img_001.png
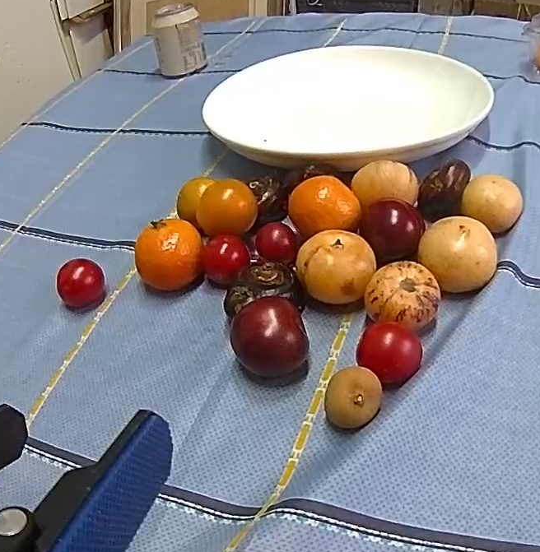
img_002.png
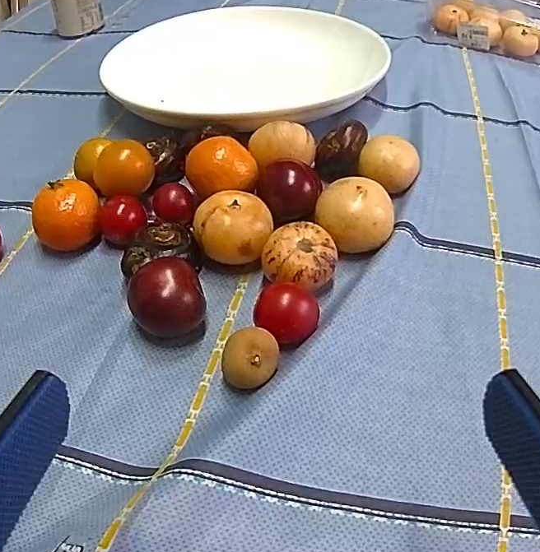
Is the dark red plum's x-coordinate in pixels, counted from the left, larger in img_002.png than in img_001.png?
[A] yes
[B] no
[B]
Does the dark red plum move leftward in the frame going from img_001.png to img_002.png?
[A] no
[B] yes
[B]
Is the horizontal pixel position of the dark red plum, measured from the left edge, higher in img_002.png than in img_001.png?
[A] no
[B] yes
[A]
